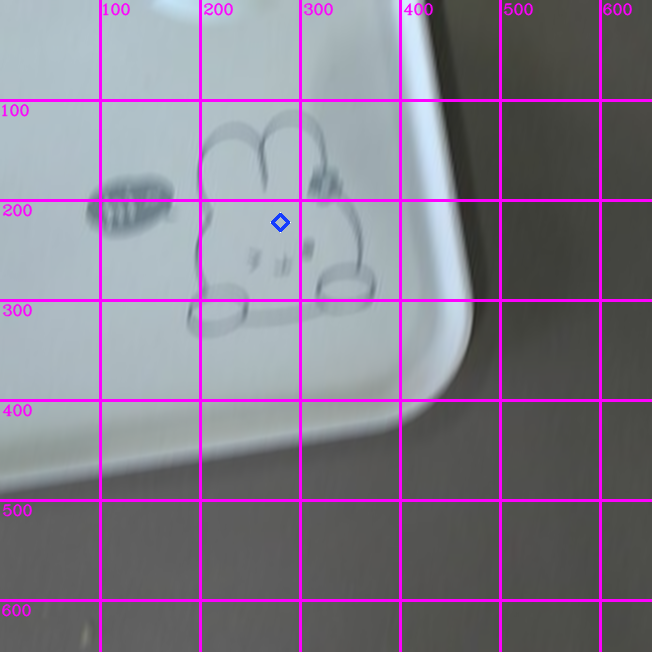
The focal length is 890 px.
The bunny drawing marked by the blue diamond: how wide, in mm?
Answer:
50
